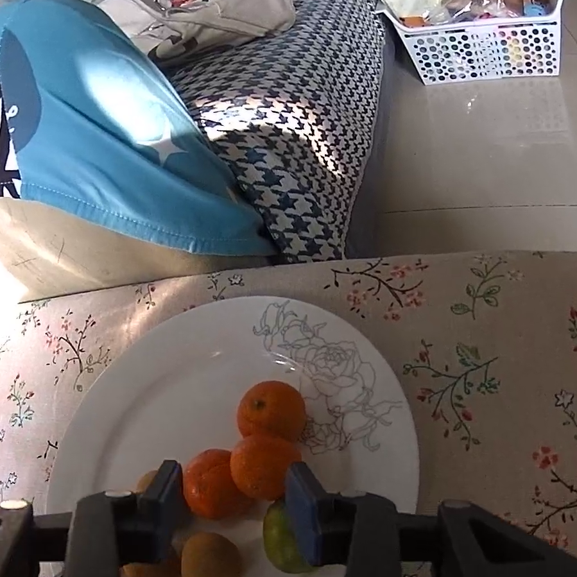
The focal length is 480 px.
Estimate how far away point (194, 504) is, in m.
0.206
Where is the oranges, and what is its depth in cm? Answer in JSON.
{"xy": [266, 466], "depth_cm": 18.8}
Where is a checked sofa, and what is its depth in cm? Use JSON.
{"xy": [301, 122], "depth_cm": 43.4}
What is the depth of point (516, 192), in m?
0.657
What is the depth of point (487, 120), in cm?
77.5
